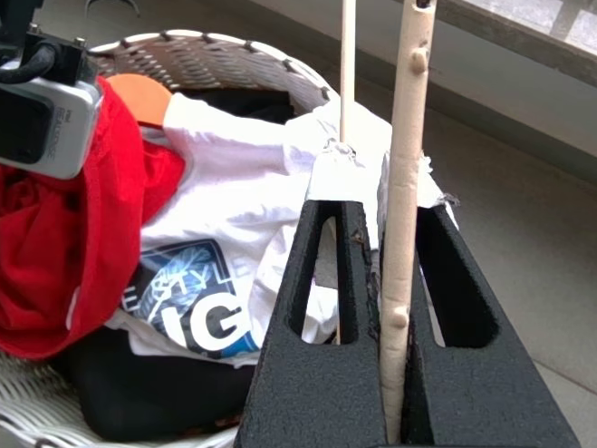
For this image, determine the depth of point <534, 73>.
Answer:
roughly 58 centimeters
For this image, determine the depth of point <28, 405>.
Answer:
roughly 48 centimeters
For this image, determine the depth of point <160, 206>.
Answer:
roughly 47 centimeters
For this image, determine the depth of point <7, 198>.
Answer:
roughly 40 centimeters
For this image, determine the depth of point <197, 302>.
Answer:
roughly 44 centimeters
